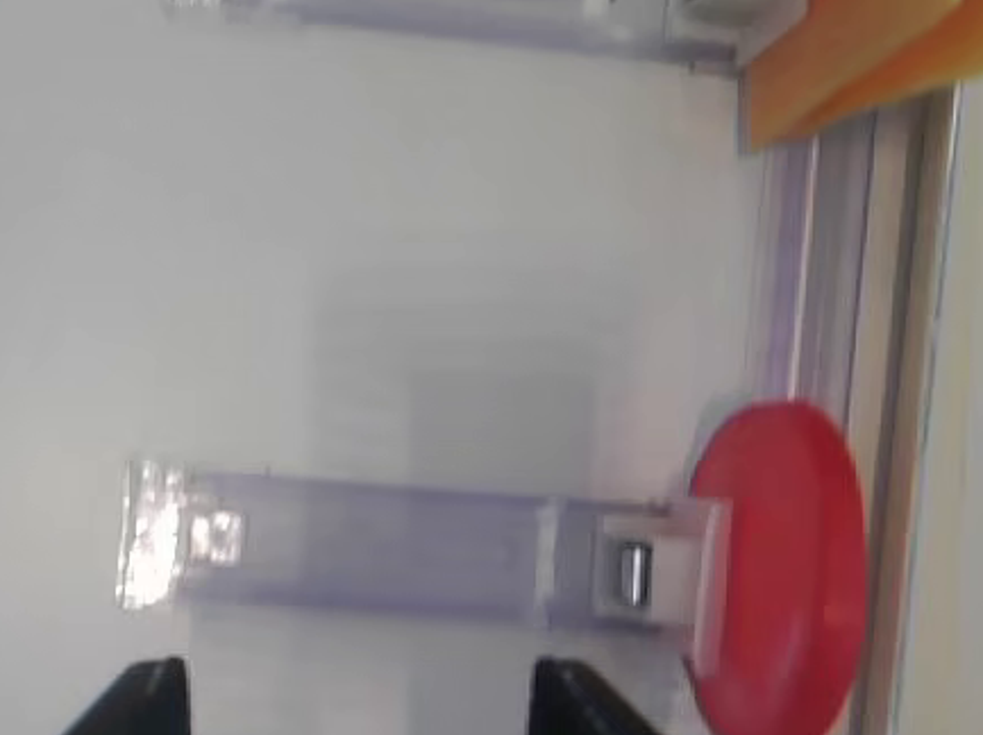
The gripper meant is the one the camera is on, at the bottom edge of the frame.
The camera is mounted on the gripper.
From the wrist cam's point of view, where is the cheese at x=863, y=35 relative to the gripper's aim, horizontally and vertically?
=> Right 10.8 centimeters; up 6.5 centimeters.
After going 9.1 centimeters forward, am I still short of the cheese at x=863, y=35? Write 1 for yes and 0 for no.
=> 1
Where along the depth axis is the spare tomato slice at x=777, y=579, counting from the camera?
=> 23.9 centimeters.
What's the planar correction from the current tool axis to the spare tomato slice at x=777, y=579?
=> Right 9.1 centimeters; down 4.4 centimeters.
